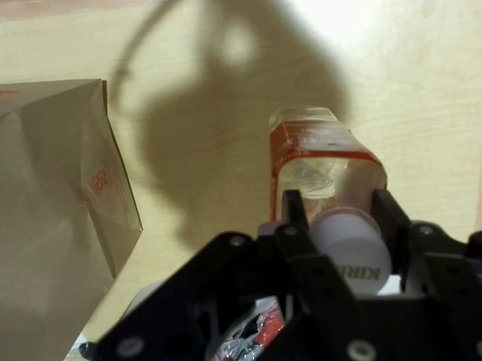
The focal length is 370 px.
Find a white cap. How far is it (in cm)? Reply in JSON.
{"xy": [345, 229], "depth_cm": 14.4}
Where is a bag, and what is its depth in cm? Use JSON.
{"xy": [46, 224], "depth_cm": 32.7}
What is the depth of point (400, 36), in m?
0.435
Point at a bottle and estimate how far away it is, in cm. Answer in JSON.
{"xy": [325, 166], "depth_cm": 17.6}
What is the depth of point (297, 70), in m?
0.451
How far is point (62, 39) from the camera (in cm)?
43.9
